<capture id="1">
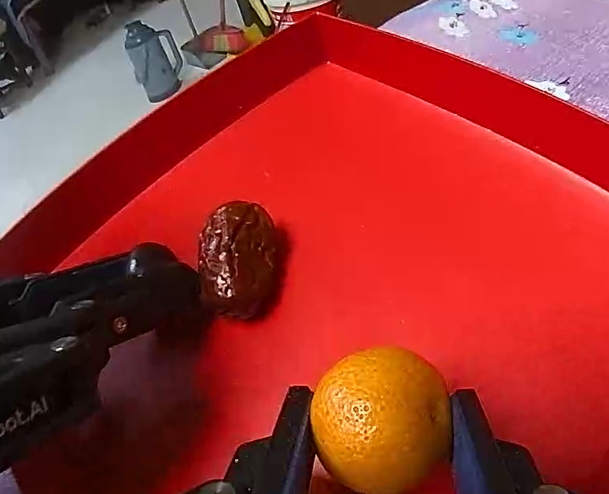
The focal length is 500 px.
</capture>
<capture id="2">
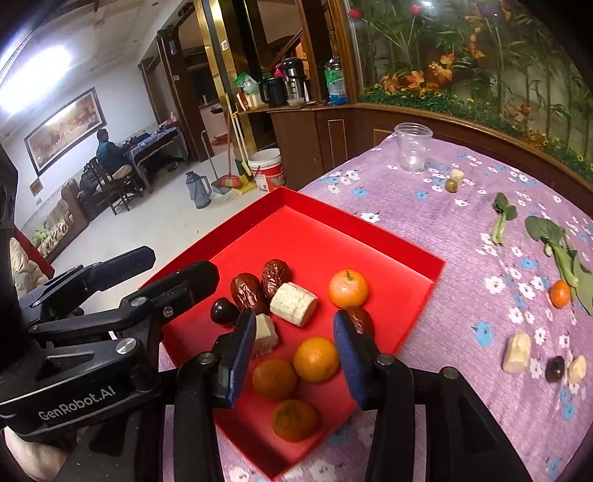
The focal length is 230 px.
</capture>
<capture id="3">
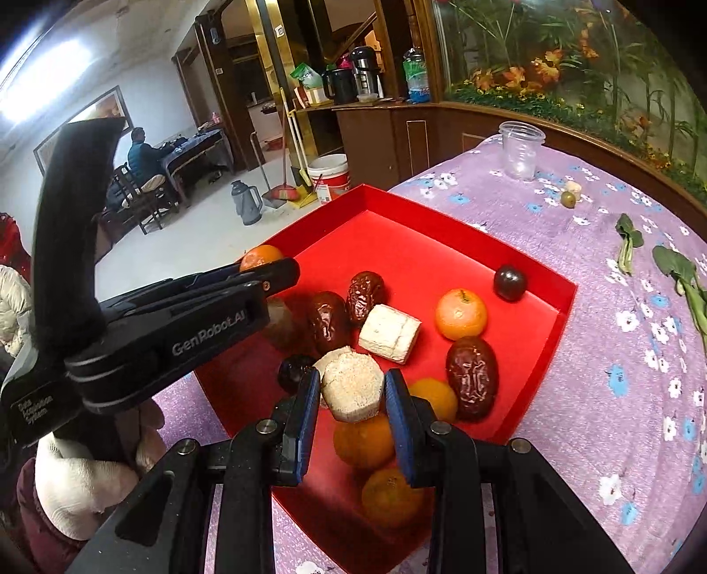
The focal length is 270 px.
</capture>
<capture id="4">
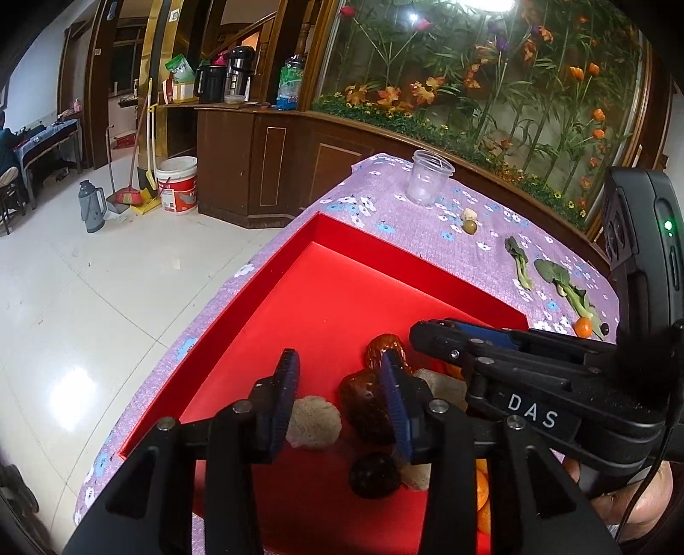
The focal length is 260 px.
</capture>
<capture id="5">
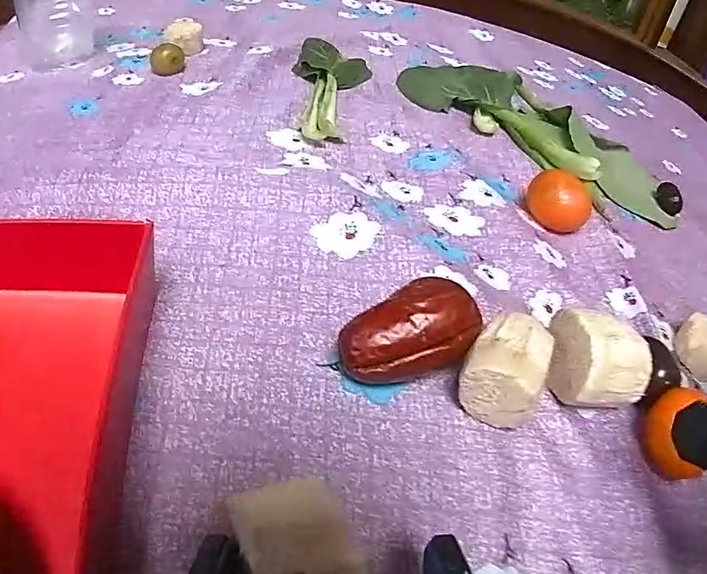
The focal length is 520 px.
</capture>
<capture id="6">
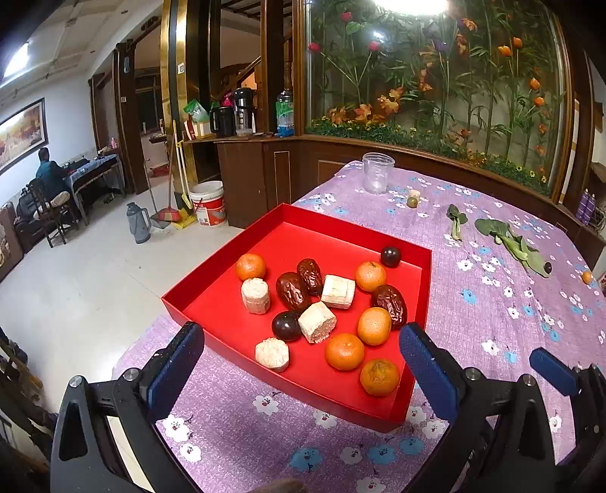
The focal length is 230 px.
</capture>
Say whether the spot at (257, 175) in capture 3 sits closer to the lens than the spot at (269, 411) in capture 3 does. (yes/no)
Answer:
no
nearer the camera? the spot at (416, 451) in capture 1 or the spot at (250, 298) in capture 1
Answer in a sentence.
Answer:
The spot at (416, 451) in capture 1 is closer to the camera.
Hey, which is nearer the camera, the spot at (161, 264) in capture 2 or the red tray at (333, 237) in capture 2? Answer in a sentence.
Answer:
The red tray at (333, 237) in capture 2 is closer to the camera.
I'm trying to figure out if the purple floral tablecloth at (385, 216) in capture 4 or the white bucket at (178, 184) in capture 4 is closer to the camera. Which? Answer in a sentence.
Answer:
The purple floral tablecloth is closest.
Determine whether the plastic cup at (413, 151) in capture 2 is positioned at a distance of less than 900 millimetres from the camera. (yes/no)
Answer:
yes
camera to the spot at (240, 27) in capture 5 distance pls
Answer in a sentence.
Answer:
Its depth is about 417 millimetres.
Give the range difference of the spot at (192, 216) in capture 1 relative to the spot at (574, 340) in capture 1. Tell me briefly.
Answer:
by 77 millimetres
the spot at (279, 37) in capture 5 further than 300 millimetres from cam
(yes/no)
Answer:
yes
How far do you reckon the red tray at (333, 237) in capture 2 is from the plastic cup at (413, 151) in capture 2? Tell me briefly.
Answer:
Approximately 265 millimetres.
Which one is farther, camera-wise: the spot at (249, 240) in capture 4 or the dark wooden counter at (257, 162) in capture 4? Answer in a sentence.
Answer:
The spot at (249, 240) in capture 4 sits farther back.
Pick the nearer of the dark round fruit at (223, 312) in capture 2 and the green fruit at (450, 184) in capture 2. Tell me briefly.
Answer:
Closer: the dark round fruit
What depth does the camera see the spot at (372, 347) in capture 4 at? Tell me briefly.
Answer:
Roughly 161 millimetres from the viewpoint.
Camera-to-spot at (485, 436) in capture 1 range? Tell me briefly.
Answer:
About 88 millimetres from the camera.
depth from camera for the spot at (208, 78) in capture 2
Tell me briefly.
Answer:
About 3402 millimetres.
